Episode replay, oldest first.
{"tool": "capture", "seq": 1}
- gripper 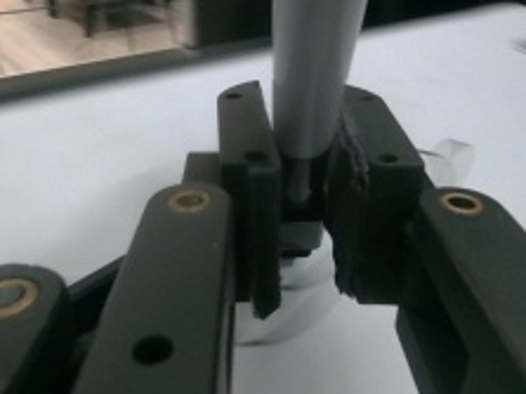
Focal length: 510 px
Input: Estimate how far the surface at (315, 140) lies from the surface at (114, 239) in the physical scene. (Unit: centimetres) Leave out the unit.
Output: 4.7
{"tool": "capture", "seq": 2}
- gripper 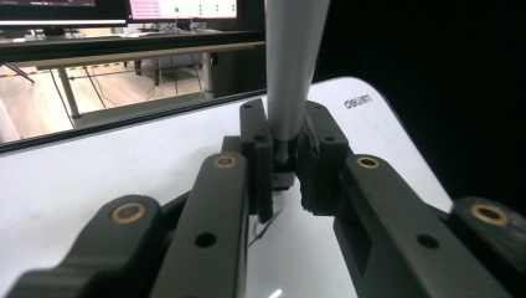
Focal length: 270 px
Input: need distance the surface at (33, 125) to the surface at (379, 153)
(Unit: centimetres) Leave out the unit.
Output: 258.9
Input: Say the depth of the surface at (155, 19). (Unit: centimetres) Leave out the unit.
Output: 134.3
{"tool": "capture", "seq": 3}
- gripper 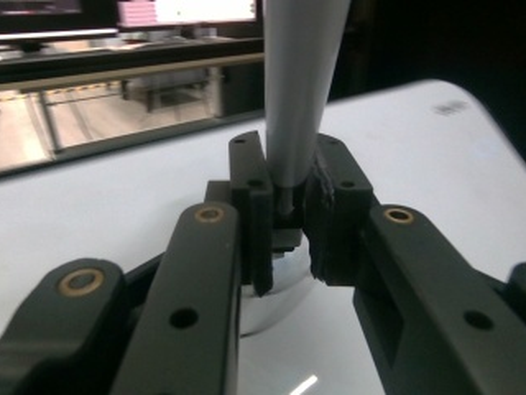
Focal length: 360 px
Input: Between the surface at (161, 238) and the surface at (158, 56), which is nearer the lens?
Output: surface at (161, 238)
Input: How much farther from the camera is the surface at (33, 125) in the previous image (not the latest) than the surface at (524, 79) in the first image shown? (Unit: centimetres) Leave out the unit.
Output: 181.5
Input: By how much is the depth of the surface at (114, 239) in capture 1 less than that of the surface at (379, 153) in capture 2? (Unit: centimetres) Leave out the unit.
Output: 5.9
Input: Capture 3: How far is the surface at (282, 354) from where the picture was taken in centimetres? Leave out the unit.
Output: 10.8
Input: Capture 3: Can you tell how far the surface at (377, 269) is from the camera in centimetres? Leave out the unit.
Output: 7.7
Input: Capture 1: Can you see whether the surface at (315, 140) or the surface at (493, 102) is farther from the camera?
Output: surface at (493, 102)
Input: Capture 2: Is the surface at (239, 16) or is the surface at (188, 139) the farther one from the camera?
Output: surface at (239, 16)
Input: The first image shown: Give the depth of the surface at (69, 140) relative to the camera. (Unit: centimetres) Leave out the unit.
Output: 11.0
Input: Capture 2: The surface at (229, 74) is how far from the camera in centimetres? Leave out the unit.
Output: 177.0
